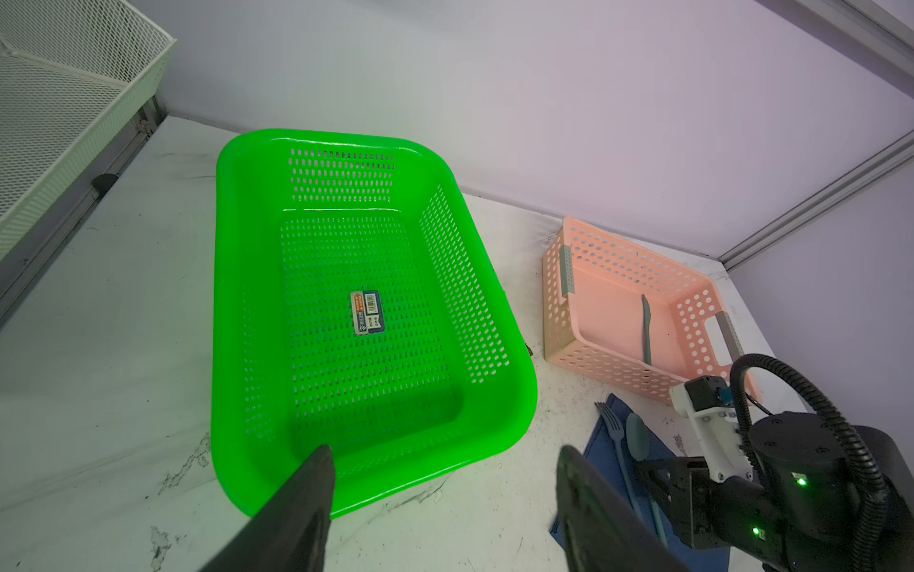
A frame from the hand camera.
the fork sideways correction = Right: 22 cm
the small printed label at column 366, row 301 depth along approach from the jaw tips = 29 cm
left/right shift for the small printed label at column 366, row 301 = Left: 10 cm
fingers to the fork forward along the approach axis = 24 cm
the green basket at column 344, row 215 lateral offset from the gripper axis = Left: 14 cm
distance camera to the green basket = 46 cm
